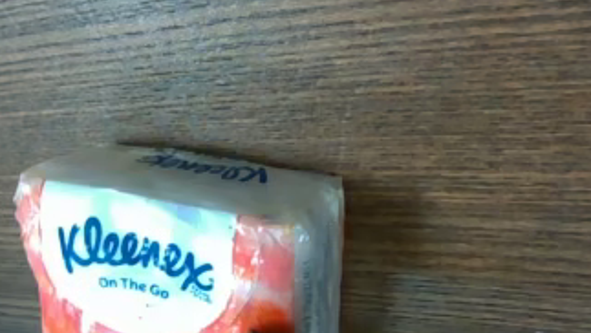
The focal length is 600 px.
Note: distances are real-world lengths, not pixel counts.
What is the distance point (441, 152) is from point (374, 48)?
0.021 metres

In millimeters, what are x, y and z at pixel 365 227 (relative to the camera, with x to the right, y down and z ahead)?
(12, 11, 109)

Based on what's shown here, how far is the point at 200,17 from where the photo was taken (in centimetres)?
10.7

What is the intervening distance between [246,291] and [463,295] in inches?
1.58

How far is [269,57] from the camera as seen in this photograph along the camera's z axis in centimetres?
10.5

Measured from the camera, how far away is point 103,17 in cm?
11.4

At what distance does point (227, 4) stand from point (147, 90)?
0.025 m

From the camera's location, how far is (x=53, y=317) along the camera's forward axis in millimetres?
103

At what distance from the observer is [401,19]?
0.095 metres

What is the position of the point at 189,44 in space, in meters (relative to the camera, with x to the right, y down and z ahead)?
(-0.020, -0.023, 0.109)

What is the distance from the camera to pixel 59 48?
12.0 centimetres

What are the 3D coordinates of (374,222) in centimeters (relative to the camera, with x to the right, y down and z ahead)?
(1.4, 1.0, 10.8)

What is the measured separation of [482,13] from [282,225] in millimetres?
44

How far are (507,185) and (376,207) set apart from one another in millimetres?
22

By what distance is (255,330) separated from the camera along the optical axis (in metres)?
0.093

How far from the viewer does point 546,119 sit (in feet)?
0.305

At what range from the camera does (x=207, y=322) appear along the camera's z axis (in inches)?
3.71

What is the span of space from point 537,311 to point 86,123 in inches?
3.69
